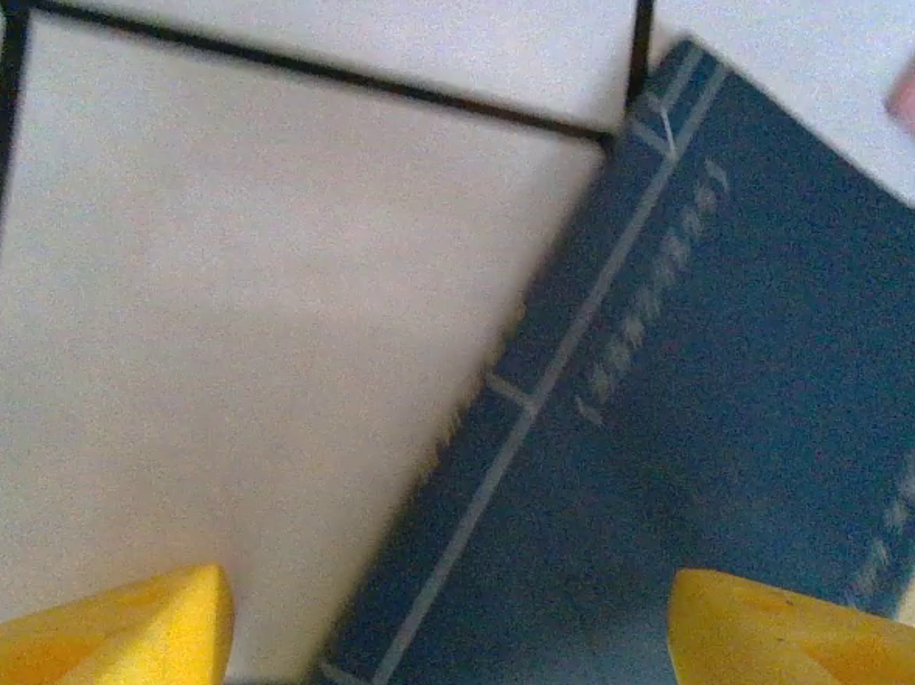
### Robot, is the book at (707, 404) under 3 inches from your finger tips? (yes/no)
Yes.

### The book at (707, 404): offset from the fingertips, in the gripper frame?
Right by 1.8 inches, up by 0.8 inches, forward by 0.9 inches.

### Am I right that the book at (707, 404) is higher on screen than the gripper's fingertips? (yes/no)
Yes.

